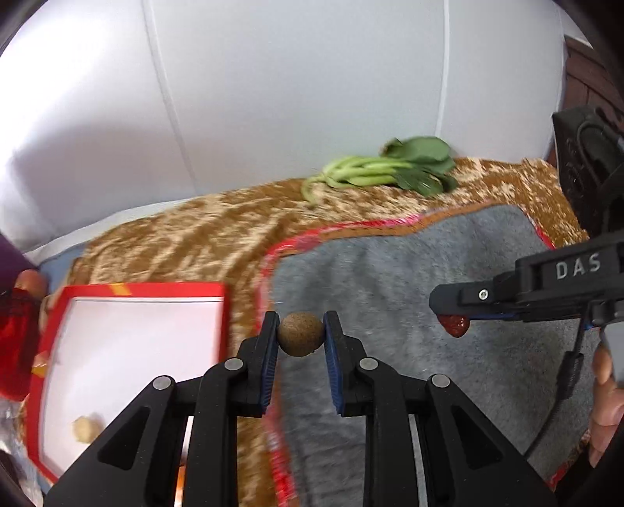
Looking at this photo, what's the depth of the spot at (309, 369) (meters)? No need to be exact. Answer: The camera is 0.18 m from the spot at (309, 369).
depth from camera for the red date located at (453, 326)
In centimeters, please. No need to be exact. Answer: About 12 cm from the camera.
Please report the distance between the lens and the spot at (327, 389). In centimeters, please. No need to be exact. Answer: 17 cm, roughly.
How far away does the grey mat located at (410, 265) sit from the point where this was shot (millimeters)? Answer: Looks like 227 mm.
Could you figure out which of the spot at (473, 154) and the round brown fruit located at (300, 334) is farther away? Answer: It would be the spot at (473, 154).
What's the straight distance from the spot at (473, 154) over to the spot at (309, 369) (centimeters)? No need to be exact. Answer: Around 45 cm.
